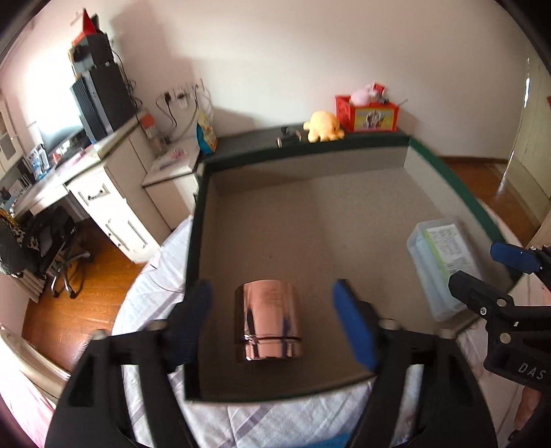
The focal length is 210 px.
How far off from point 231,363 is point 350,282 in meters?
0.12

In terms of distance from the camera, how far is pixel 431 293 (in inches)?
5.42

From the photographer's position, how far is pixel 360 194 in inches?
9.34

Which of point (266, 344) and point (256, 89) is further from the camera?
point (256, 89)

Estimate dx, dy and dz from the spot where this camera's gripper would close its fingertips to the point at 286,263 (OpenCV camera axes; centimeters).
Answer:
(1.4, -0.1, 6.0)

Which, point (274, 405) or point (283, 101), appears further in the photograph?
point (283, 101)

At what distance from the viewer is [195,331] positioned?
86mm

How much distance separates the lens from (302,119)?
3.742 feet

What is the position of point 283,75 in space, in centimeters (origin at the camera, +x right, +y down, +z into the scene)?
(6.9, -81.7, 93.7)

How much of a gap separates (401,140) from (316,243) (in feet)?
0.64

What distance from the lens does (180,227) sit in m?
0.25

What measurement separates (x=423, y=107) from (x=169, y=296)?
5.724 feet

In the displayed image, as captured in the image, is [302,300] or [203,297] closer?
[203,297]

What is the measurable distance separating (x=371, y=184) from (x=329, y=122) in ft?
2.62

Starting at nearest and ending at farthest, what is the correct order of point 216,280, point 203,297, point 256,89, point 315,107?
point 203,297, point 216,280, point 256,89, point 315,107

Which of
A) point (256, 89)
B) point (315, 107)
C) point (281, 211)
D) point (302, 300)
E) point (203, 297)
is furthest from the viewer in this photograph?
point (315, 107)

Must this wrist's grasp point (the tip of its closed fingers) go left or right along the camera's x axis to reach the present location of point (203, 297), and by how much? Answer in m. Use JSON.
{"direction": "left", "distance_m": 0.035}

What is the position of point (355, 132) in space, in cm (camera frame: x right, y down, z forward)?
(46.0, -50.8, 100.1)

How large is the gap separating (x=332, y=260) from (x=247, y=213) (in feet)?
0.35

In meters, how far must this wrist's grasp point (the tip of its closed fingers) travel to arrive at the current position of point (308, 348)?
0.06

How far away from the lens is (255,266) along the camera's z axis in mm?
192

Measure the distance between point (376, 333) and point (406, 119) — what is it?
5.336 feet

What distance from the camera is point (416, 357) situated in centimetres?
5.6

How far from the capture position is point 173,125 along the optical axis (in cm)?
104.1

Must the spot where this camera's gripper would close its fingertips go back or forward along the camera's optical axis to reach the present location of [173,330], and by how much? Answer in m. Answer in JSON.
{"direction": "back", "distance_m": 0.062}

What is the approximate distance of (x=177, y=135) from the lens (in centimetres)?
108.9

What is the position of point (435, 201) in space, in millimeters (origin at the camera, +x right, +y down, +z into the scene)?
(209, -32, 207)
